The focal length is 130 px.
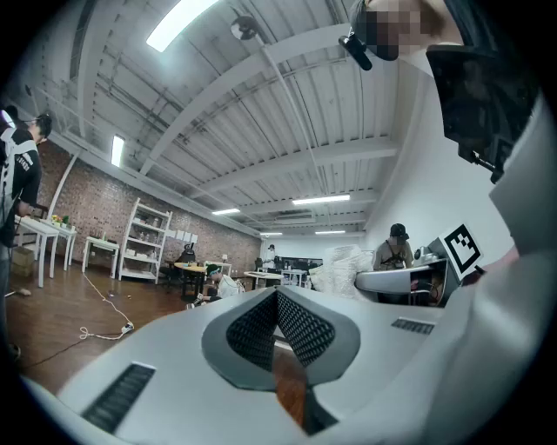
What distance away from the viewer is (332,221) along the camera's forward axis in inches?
190.82

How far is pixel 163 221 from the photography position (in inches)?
125.17

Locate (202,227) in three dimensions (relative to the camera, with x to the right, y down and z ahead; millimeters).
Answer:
(-2716, 276, 4493)

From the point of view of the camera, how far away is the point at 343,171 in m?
2.52

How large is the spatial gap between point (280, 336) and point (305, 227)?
5073 millimetres

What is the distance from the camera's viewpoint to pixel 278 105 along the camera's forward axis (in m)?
1.41

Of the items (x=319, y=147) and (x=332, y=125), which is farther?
(x=319, y=147)

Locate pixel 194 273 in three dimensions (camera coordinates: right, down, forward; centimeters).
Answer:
(-222.2, 146.9, 311.8)

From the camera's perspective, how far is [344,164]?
231.4cm

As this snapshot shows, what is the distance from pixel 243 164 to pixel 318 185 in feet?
6.05

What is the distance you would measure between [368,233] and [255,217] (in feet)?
15.03

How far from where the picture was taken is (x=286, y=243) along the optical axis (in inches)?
221.81

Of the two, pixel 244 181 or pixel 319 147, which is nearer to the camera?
pixel 319 147

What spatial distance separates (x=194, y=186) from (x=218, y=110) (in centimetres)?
190.5

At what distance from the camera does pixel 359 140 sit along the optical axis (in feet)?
5.53

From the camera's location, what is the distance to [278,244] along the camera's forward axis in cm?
573.8

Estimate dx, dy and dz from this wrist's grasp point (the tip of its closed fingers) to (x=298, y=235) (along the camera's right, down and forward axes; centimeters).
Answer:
(92.2, 62.3, 531.1)

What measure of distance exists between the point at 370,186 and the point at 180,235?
5696 mm

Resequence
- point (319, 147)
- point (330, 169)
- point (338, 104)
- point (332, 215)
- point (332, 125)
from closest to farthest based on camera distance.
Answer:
point (338, 104) → point (332, 125) → point (319, 147) → point (330, 169) → point (332, 215)

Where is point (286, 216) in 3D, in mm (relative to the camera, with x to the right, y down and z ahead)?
(410, -114, 4909)

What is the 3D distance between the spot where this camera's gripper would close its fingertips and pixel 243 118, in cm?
219.3

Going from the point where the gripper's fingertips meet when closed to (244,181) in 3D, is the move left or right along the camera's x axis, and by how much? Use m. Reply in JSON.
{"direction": "left", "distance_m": 0.669}

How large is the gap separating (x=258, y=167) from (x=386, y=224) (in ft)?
10.86

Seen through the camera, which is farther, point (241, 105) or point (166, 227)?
point (166, 227)

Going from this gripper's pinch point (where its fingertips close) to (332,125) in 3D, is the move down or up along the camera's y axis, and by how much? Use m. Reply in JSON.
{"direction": "up", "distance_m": 1.446}

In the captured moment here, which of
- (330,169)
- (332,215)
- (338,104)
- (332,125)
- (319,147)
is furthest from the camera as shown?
(332,215)

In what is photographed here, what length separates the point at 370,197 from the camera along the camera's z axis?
292.9cm
